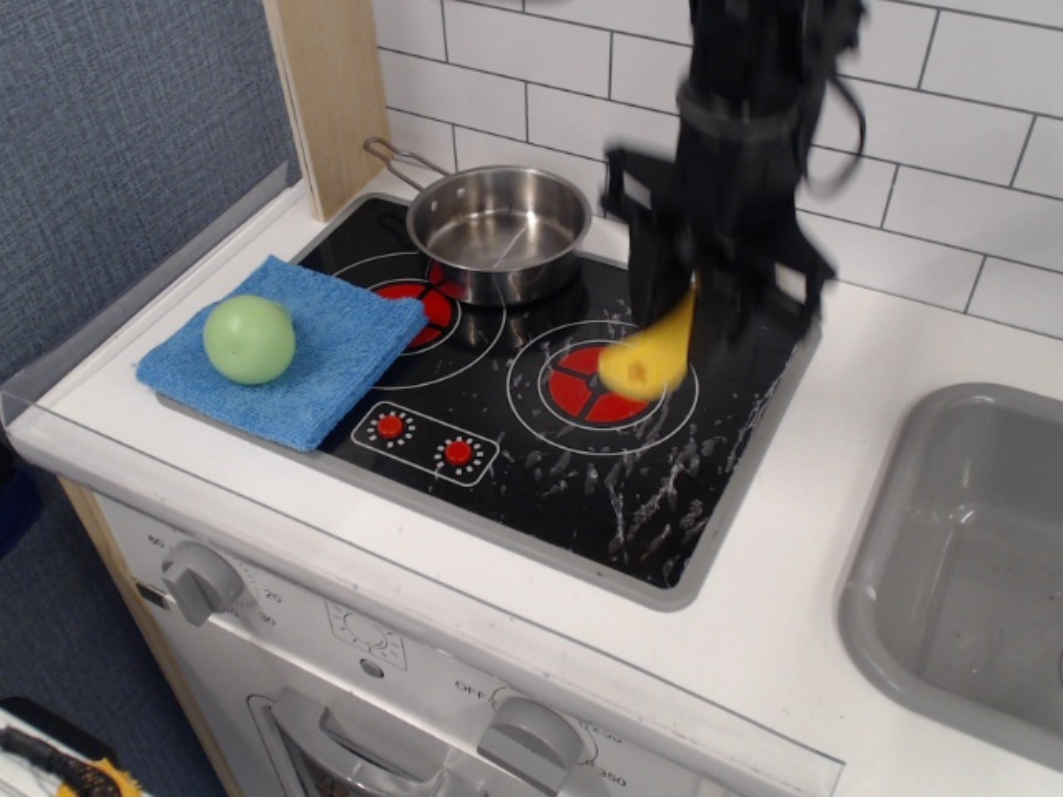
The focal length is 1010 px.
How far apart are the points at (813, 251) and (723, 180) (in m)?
0.042
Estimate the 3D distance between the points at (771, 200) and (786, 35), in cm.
7.2
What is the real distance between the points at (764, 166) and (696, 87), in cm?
3.8
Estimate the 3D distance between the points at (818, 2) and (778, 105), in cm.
4.1
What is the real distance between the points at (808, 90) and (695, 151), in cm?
4.3
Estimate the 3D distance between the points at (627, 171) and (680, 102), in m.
0.052
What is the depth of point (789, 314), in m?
0.362
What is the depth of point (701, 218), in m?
0.361
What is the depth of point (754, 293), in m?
0.369
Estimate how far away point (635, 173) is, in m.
0.382
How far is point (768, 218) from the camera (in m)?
0.366
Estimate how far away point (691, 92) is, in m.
0.334
